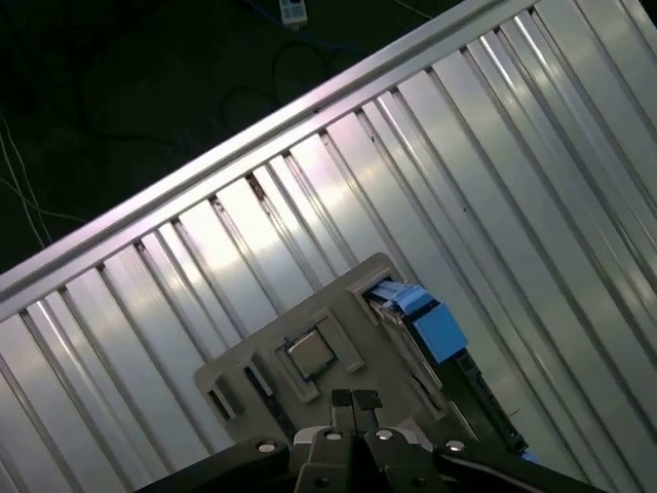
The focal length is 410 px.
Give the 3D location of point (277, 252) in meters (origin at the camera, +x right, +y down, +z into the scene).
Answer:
(-0.045, 0.001, 0.378)

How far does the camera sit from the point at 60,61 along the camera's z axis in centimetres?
118.5

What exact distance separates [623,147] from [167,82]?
118.0 centimetres

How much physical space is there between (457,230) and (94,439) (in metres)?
0.385

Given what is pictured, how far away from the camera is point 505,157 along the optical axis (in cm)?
39.0

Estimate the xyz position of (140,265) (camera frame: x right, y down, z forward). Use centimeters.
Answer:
(-17.0, 1.3, 37.2)

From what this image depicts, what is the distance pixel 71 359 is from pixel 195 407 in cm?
12.1

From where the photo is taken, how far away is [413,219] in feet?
1.260

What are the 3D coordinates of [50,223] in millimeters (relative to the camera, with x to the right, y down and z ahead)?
(-806, -81, 1181)

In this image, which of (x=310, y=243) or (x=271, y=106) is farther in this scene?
(x=271, y=106)

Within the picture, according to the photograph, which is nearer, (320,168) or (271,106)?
(320,168)

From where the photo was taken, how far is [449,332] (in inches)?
8.65

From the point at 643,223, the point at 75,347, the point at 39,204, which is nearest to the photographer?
the point at 75,347

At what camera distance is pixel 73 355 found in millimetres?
368

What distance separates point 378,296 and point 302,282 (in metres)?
0.096

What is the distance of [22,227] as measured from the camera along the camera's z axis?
1178mm

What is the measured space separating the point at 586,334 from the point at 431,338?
0.845ft

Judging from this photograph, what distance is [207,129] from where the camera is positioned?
1209 millimetres

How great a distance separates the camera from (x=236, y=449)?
0.107 metres

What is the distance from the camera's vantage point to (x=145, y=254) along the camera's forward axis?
14.85 inches

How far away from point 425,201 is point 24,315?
38.7cm

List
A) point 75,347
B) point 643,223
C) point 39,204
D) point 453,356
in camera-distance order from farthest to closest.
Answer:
point 39,204 > point 643,223 > point 75,347 > point 453,356

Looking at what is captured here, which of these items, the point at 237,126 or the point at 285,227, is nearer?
the point at 285,227
